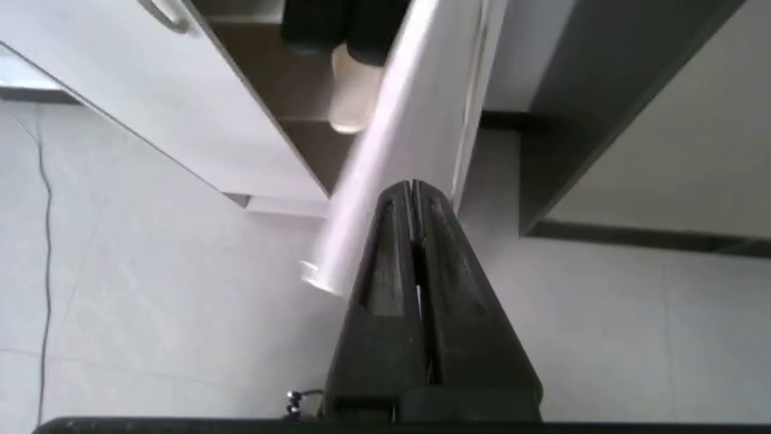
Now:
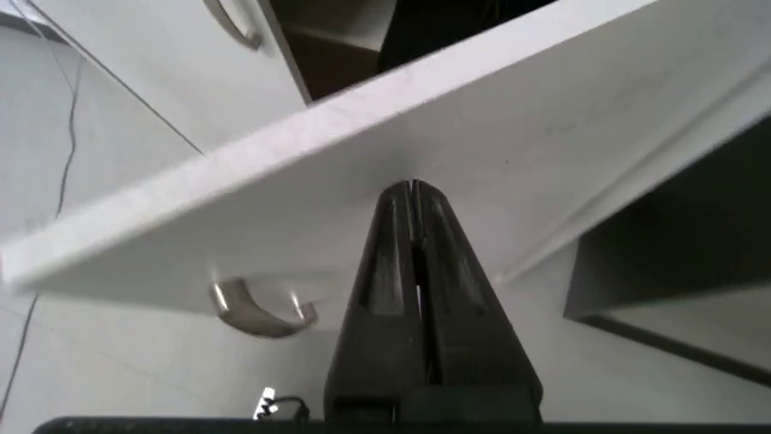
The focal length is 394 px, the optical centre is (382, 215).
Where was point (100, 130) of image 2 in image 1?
[71, 173]
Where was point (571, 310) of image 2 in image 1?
[523, 226]
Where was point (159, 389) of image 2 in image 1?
[180, 387]
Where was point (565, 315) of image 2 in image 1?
[520, 233]
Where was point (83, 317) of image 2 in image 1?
[96, 342]
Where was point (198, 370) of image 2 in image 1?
[211, 361]
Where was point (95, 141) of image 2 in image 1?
[69, 183]
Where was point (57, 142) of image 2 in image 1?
[33, 193]
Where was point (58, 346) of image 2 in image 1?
[78, 373]
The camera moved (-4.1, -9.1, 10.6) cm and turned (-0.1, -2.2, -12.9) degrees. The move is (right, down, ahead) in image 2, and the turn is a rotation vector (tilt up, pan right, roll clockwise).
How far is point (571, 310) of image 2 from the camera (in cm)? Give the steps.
Same point in image 1: (523, 226)
Lens distortion: small
Corrected for the turn = (523, 226) rotated by (0.1, 2.2, 12.9) degrees = (534, 259)
Parallax in y = 259 - 310 = -51 px
Pixels from centre = 259 - 215 = 44 px
Depth = (focal length * move down - pixels from centre * move ahead) / parallax = (394 * (-9.1) - 44 * 10.6) / (-51) = (-3585.4 - 466.4) / (-51) = -4051.8 / (-51) = 79.4 cm
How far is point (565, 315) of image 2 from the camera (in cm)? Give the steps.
Same point in image 1: (520, 233)
Lens distortion: small
Corrected for the turn = (520, 233) rotated by (0.1, 2.2, 12.9) degrees = (529, 265)
Parallax in y = 265 - 315 = -50 px
Pixels from centre = 265 - 215 = 50 px
Depth = (focal length * move down - pixels from centre * move ahead) / parallax = (394 * (-9.1) - 50 * 10.6) / (-50) = (-3585.4 - 530) / (-50) = -4115.4 / (-50) = 82.3 cm
